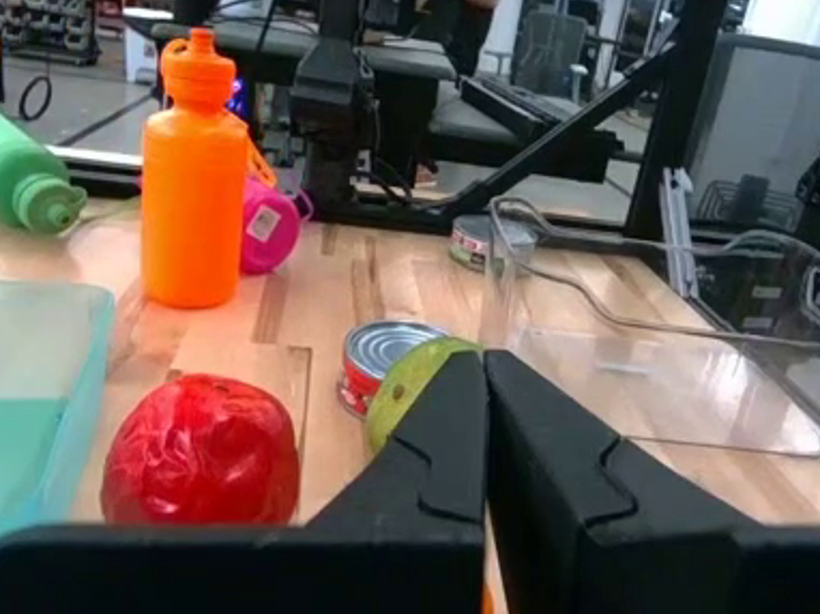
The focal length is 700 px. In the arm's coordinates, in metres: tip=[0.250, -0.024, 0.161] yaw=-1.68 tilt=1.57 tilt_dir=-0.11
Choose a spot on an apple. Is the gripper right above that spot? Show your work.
Apple: pixel (202, 462)
Spot straight below the gripper: below the image
Gap right in the image ~ -0.079 m
Gap up in the image ~ 0.129 m
Image right, in the arm's axes = (cos(yaw), sin(yaw)) = (cos(-1.68), sin(-1.68)) = (-0.109, -0.994)
Image up, in the arm's axes = (-sin(yaw), cos(yaw)) = (0.994, -0.109)
Move = gap right * image right + gap up * image up = -0.079 * (-0.109, -0.994) + 0.129 * (0.994, -0.109) = (0.137, 0.064) m
Target = tip + move = (0.250, -0.024) + (0.137, 0.064) = (0.387, 0.040) m
Length of the move = sqrt(0.137**2 + 0.064**2) = 0.151 m
Lined up (within 0.02 m)? 0.151 >= 0.02, so no
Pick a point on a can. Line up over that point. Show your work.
Can: pixel (383, 342)
Spot straight below the gripper: below the image
Gap right in the image ~ -0.015 m
Gap up in the image ~ 0.301 m
Image right, in the arm's axes = (cos(yaw), sin(yaw)) = (cos(-1.68), sin(-1.68)) = (-0.109, -0.994)
Image up, in the arm's axes = (-sin(yaw), cos(yaw)) = (0.994, -0.109)
Move = gap right * image right + gap up * image up = -0.015 * (-0.109, -0.994) + 0.301 * (0.994, -0.109) = (0.301, -0.018) m
Target = tip + move = (0.250, -0.024) + (0.301, -0.018) = (0.551, -0.042) m
Length of the move = sqrt(0.301**2 + (-0.018)**2) = 0.302 m
Lined up to begin with (within 0.02 m)? 0.302 >= 0.02, so no
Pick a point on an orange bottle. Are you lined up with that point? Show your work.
Orange bottle: pixel (196, 144)
Spot straight below the gripper: below the image
Gap right in the image ~ -0.159 m
Gap up in the image ~ 0.374 m
Image right, in the arm's axes = (cos(yaw), sin(yaw)) = (cos(-1.68), sin(-1.68)) = (-0.109, -0.994)
Image up, in the arm's axes = (-sin(yaw), cos(yaw)) = (0.994, -0.109)
Move = gap right * image right + gap up * image up = -0.159 * (-0.109, -0.994) + 0.374 * (0.994, -0.109) = (0.389, 0.117) m
Target = tip + move = (0.250, -0.024) + (0.389, 0.117) = (0.639, 0.093) m
Length of the move = sqrt(0.389**2 + 0.117**2) = 0.406 m
Lined up (within 0.02 m)? 0.406 >= 0.02, so no
